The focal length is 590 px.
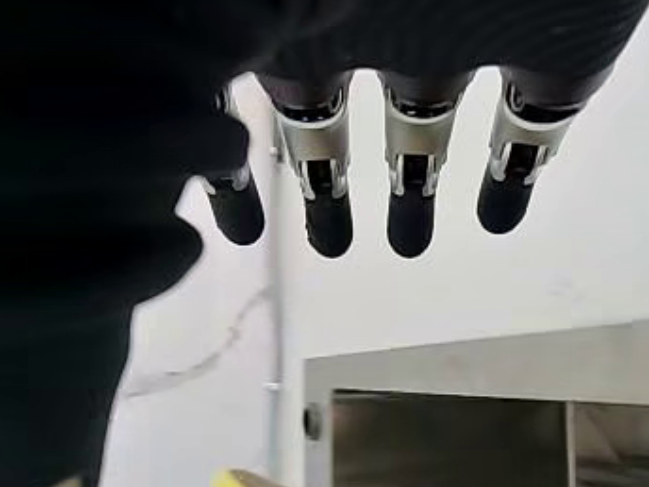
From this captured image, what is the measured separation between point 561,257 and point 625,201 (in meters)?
0.038

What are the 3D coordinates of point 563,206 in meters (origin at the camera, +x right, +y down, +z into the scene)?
(0.095, -0.014, 0.236)

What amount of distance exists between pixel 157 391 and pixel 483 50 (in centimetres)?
46.1

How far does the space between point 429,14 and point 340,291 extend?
42.0 cm

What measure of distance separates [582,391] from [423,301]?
0.156 meters

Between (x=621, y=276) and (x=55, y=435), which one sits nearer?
(x=55, y=435)

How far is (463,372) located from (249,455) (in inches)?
11.76

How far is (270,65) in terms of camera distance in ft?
0.288

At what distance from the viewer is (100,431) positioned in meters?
0.066

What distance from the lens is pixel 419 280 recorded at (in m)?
0.364

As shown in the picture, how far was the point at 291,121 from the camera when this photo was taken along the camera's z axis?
4.89 inches

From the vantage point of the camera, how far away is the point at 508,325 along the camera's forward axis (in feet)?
0.879

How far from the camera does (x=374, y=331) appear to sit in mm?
428

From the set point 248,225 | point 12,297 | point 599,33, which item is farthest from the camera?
point 248,225

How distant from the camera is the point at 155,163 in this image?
59 mm

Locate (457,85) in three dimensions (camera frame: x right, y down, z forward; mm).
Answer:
(22, -26, 104)

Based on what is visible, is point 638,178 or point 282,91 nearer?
point 282,91

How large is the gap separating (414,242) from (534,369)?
99mm

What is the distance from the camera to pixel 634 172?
0.201 metres

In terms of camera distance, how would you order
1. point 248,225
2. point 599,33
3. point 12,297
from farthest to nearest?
point 248,225 > point 599,33 > point 12,297

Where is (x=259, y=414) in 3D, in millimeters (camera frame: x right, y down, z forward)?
(-57, 149, 509)

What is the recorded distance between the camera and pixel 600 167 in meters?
0.218

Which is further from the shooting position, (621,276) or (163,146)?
(621,276)
